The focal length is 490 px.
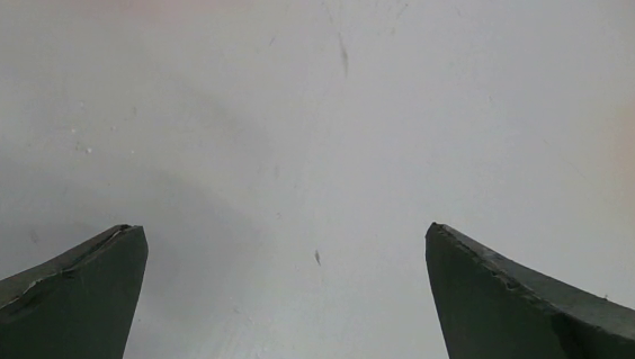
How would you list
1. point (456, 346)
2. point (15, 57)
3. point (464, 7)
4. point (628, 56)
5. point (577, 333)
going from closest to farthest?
point (577, 333)
point (456, 346)
point (15, 57)
point (464, 7)
point (628, 56)

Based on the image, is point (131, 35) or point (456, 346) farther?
point (131, 35)

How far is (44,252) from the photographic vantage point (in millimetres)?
192

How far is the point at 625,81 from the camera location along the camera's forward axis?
1.621ft

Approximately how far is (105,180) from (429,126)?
0.680 feet

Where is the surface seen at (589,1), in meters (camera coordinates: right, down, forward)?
(0.266, -0.175, 0.493)

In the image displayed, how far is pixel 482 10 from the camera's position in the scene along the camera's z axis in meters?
0.394

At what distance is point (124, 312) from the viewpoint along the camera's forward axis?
5.12 inches

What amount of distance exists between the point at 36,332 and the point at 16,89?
15.5 centimetres

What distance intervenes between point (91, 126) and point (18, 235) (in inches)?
2.20

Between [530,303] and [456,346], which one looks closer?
[530,303]

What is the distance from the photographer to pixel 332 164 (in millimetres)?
279

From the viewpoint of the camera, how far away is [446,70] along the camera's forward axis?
35.2cm

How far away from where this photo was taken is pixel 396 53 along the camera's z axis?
1.080 feet

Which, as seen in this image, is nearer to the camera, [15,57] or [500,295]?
[500,295]

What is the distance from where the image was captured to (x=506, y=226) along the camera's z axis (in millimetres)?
347

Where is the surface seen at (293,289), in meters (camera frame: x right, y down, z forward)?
(-0.014, 0.056, 0.248)

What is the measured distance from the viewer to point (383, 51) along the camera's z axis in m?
0.322

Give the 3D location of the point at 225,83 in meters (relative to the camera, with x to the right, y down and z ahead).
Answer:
(-0.049, -0.050, 0.254)

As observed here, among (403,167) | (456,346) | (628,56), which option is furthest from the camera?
(628,56)

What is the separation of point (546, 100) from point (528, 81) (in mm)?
24

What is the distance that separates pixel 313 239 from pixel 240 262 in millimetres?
44

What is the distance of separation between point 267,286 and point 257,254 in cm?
1.6
